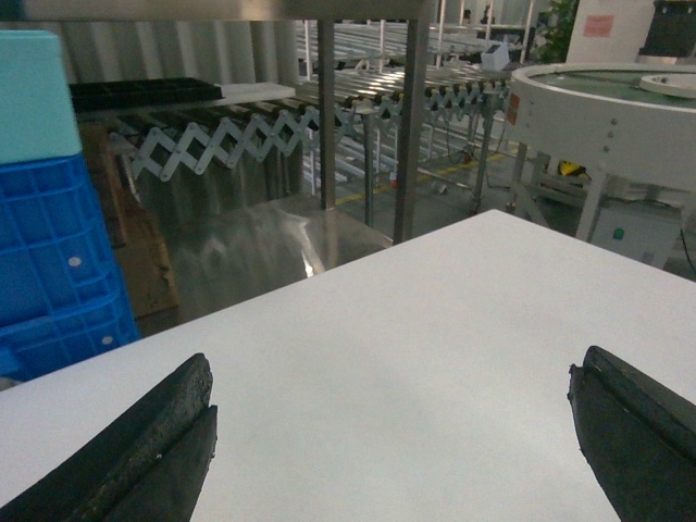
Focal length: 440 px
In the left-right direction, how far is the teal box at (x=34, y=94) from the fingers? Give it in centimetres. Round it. For the teal box at (x=34, y=94): 29 centimetres left.
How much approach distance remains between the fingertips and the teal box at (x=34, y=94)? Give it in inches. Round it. Something like 13 inches.
